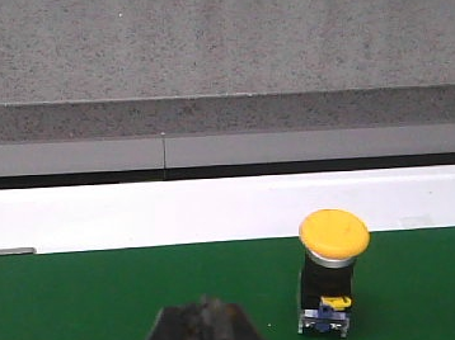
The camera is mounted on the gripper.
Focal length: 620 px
The yellow button is roughly 3.9 centimetres across.
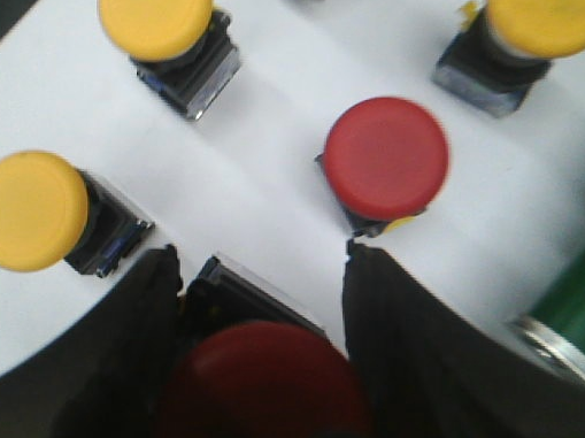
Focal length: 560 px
The red button @ <385, 156> is roughly 3.8 centimetres across.
